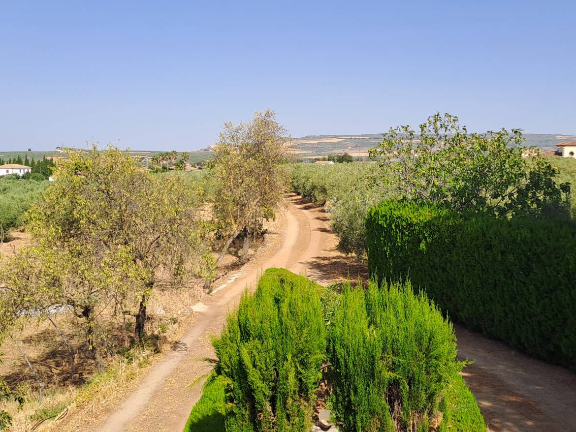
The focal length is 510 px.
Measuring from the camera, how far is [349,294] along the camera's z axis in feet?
18.1

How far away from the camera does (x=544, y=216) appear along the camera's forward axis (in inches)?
622

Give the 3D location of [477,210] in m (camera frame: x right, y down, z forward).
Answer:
(6.22, -0.19, 16.12)

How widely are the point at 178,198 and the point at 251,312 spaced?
1316 centimetres

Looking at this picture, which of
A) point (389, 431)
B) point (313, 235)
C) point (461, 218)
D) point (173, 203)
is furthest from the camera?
point (313, 235)

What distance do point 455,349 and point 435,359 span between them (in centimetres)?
22

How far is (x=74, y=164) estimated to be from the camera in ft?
51.9

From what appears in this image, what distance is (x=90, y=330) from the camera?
15431 mm

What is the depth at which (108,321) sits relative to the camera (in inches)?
822

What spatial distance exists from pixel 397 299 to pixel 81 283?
1109 centimetres

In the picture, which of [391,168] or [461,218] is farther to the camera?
[391,168]

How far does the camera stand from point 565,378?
34.1 feet

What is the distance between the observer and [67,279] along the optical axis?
13.9 meters

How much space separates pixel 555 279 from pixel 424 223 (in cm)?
484

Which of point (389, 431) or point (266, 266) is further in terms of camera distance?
point (266, 266)

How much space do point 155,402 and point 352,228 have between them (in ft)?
46.8

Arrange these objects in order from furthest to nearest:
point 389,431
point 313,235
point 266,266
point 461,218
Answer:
1. point 313,235
2. point 266,266
3. point 461,218
4. point 389,431

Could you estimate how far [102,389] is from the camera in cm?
1287

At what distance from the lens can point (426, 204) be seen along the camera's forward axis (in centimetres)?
1706

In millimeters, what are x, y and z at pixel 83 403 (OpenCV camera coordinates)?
(-4553, 4207, 12352)

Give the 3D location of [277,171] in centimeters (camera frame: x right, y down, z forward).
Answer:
(-55, -270, 3075)

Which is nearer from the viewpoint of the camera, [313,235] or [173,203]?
[173,203]

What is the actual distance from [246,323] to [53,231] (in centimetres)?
1171
